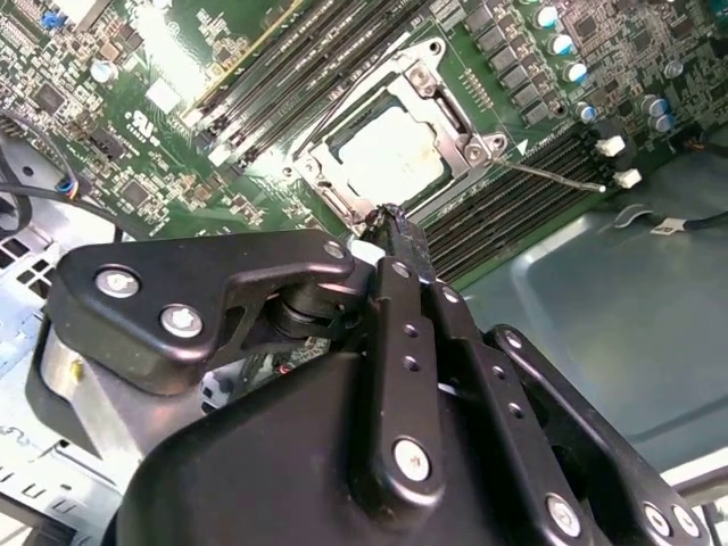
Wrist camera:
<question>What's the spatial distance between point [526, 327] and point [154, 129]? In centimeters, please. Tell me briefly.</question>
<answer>From point [526, 327] to point [154, 129] it is 21.3 cm.</answer>
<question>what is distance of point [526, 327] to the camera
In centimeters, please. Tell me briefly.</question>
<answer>The camera sees point [526, 327] at a depth of 22.1 cm.</answer>
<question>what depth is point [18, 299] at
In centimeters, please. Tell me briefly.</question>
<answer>The distance from the camera to point [18, 299] is 25.2 cm.</answer>
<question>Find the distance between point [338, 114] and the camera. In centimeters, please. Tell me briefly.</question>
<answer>Along the camera's viewing axis, point [338, 114] is 22.2 cm out.</answer>
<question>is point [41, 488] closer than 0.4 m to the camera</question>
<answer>Yes.</answer>
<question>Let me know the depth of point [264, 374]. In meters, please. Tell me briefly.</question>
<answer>In this image, the depth of point [264, 374] is roughly 0.336 m.</answer>
